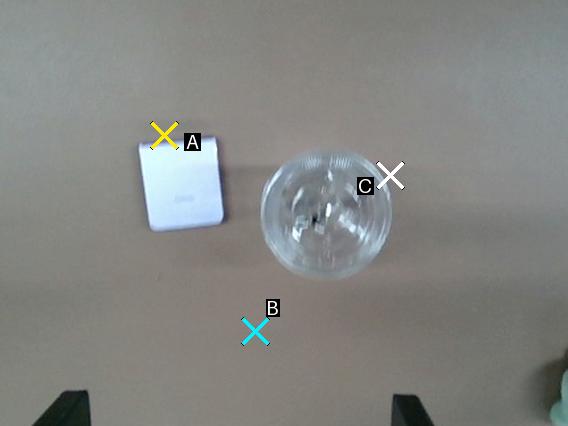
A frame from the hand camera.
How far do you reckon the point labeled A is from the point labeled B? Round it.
~23cm

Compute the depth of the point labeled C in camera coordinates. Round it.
~53cm

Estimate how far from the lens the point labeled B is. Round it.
~56cm

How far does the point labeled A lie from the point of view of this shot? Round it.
~51cm

